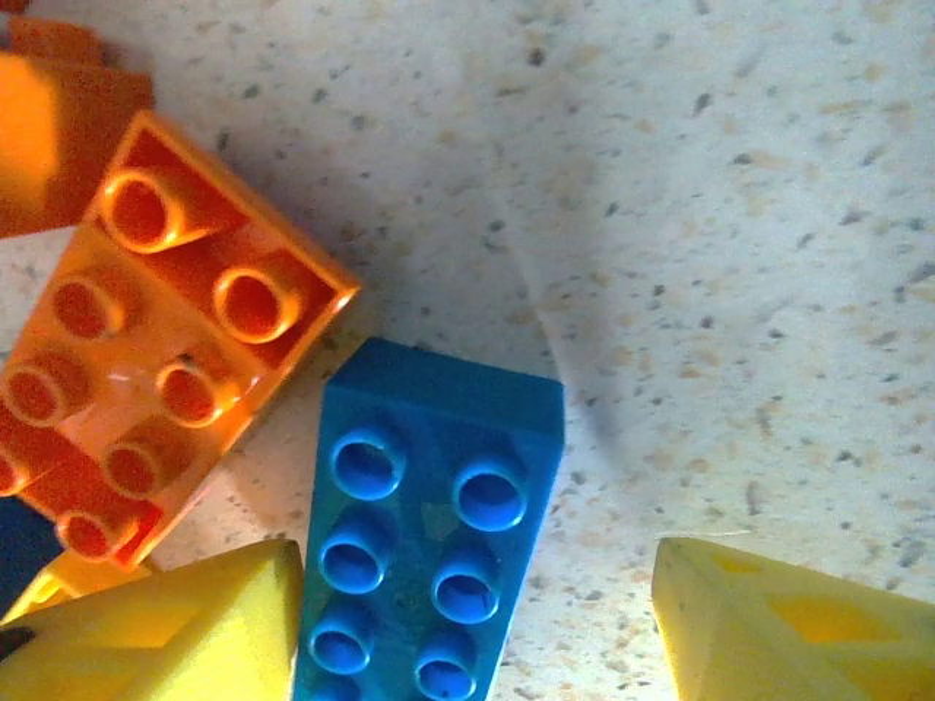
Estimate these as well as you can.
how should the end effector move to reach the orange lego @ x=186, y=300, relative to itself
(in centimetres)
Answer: 3.6 centimetres left, 4.7 centimetres up, 0.2 centimetres back
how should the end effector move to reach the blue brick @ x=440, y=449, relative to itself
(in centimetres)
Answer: 0.5 centimetres left, 2.7 centimetres up, 0.5 centimetres back
